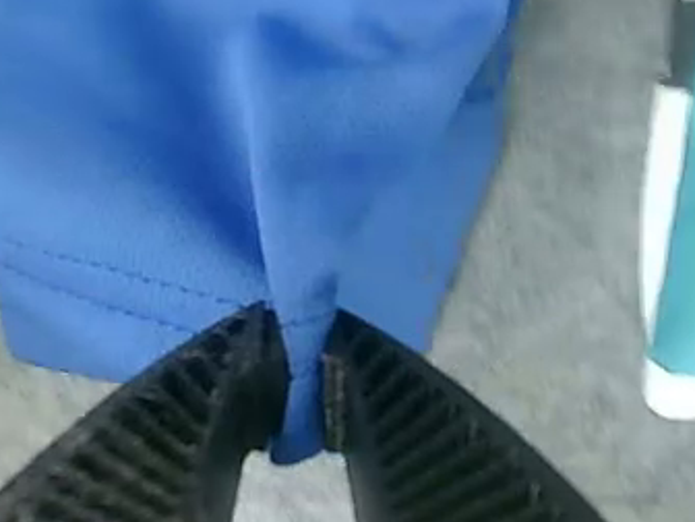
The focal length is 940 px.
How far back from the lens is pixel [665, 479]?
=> Maybe 25.7 cm.
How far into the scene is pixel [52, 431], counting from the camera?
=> Looks like 25.9 cm.
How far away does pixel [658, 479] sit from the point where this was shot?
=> The camera is 25.8 cm from pixel [658, 479].
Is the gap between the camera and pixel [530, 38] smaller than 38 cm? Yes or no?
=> yes
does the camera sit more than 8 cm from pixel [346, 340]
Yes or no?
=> yes
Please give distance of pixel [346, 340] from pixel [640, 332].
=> My estimate is 13.5 cm.
